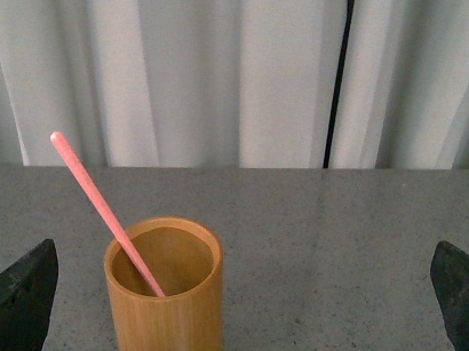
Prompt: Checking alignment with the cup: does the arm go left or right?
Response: Left.

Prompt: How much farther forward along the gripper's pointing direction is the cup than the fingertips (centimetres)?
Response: 11.7 centimetres.

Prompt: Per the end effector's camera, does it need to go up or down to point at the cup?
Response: Down.

